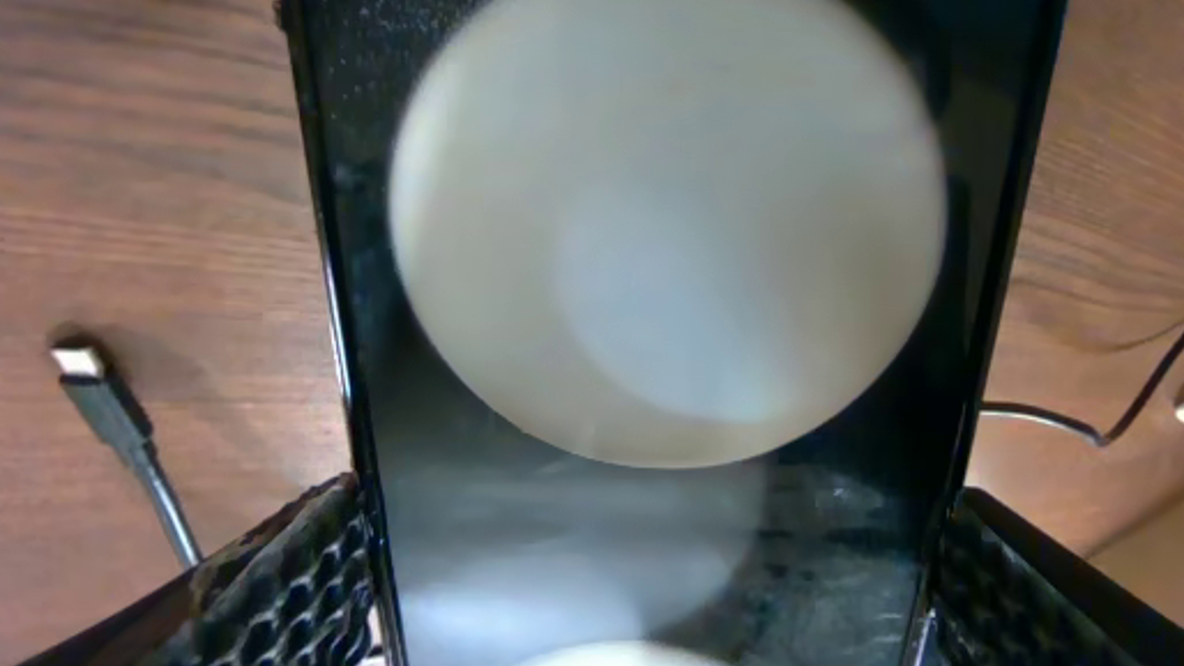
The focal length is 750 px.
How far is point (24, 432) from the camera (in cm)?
15.6
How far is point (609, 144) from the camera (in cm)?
7.3
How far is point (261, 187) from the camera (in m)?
0.134
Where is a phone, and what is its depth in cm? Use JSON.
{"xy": [669, 210], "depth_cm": 7.6}
